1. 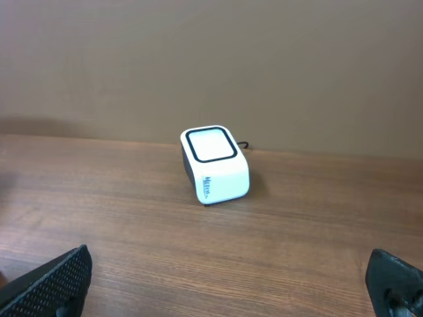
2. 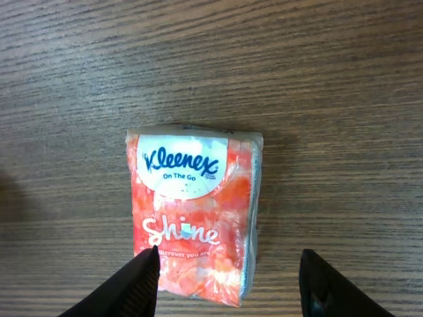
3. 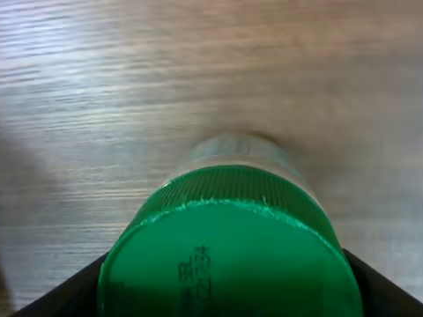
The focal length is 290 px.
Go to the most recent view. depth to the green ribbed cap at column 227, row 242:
7 cm.
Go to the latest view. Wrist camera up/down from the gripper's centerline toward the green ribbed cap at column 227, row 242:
Up.
